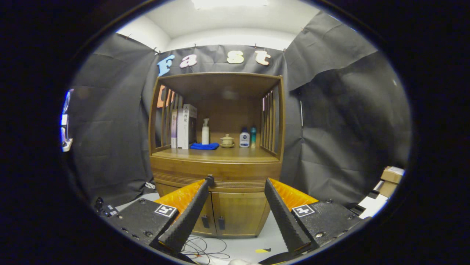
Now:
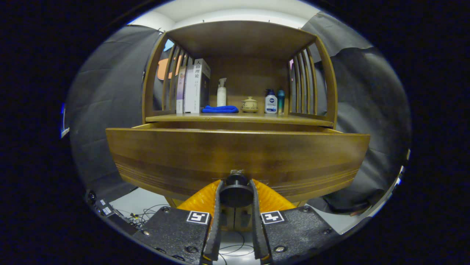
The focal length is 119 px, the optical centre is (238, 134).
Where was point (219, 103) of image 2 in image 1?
[203, 140]
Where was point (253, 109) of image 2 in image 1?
[229, 145]
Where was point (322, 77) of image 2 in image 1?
[299, 104]
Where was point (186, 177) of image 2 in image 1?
hidden
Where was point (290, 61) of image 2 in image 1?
[263, 99]
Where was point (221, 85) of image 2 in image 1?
[205, 124]
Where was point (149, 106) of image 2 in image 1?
[153, 142]
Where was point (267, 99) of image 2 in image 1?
[241, 136]
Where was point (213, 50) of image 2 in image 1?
[198, 93]
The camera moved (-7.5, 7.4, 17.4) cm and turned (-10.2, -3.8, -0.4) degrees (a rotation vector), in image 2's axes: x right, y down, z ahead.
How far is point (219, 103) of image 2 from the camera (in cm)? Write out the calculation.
Match in image 1: (203, 140)
Lens distortion: too large to triangulate
Estimated depth ≈ 53.8 cm
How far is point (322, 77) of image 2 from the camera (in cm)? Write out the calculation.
Match in image 1: (299, 104)
Lens distortion: too large to triangulate
Estimated depth ≈ 68.6 cm
